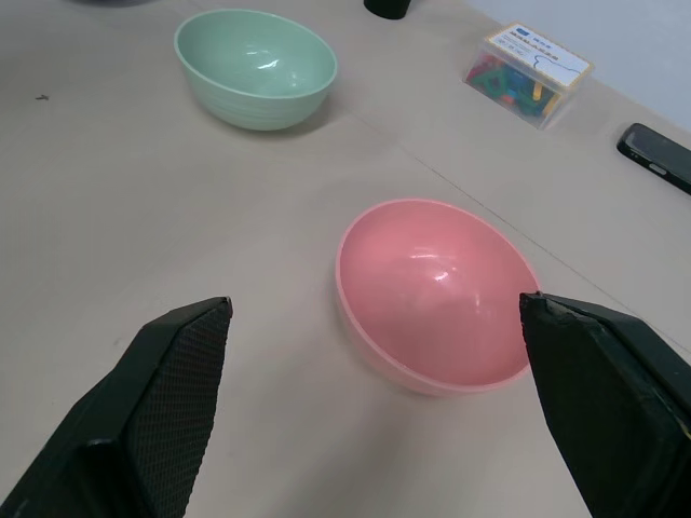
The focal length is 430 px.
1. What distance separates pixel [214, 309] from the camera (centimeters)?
~9.2 cm
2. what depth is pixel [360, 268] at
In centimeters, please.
~28.4 cm
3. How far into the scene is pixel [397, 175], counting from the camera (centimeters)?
~39.9 cm
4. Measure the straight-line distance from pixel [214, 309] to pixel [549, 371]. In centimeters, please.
~7.1 cm
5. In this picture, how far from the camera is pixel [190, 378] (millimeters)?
~77 mm
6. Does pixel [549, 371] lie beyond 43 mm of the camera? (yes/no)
yes
